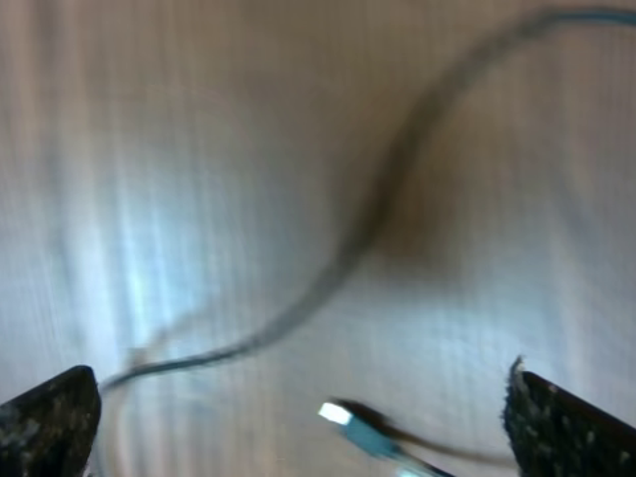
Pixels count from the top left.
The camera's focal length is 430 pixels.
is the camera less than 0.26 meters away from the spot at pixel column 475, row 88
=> yes
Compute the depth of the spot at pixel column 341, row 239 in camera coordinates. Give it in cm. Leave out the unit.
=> 16.7
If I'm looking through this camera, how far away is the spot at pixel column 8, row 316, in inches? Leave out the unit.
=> 7.6
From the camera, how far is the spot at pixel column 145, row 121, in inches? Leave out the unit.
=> 6.6
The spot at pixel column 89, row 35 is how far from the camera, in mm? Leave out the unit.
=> 164
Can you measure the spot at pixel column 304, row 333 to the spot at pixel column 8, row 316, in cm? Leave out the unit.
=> 13.8
